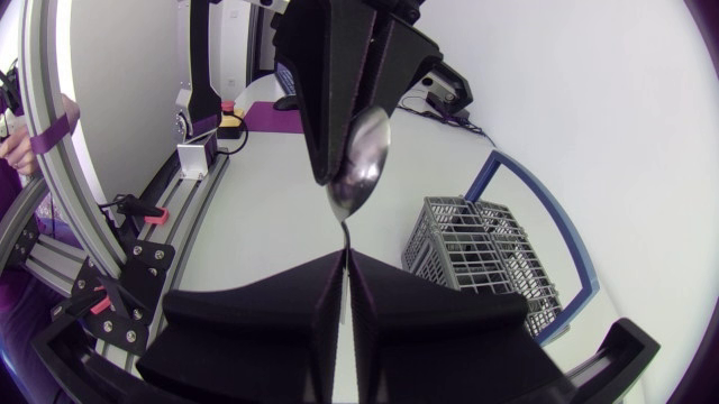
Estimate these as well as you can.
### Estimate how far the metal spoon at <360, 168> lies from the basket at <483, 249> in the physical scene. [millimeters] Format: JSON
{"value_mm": 246}

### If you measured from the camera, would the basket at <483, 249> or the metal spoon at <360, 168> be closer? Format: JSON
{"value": "metal spoon"}

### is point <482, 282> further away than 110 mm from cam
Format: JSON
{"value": true}

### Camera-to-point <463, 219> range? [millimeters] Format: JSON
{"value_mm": 303}

